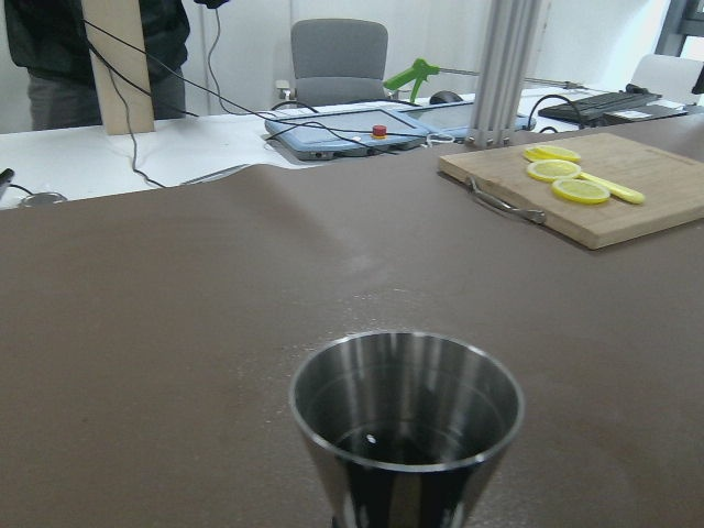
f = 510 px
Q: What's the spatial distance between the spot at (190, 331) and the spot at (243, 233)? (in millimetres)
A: 148
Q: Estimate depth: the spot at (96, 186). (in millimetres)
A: 816
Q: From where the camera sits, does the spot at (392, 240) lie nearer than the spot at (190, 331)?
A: no
